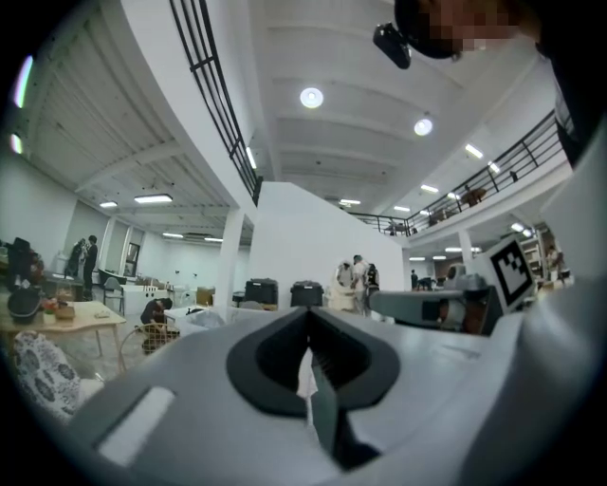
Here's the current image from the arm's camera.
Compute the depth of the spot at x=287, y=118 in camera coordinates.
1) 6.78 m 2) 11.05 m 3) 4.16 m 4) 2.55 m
3
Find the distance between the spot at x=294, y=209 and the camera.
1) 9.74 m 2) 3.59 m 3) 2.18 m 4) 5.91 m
2
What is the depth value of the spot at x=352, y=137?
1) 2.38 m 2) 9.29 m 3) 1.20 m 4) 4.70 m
4
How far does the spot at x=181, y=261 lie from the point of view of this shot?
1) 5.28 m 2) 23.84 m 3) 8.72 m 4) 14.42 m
1
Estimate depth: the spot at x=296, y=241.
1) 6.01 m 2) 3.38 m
2
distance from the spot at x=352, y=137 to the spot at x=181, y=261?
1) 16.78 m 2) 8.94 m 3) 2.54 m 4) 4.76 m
2
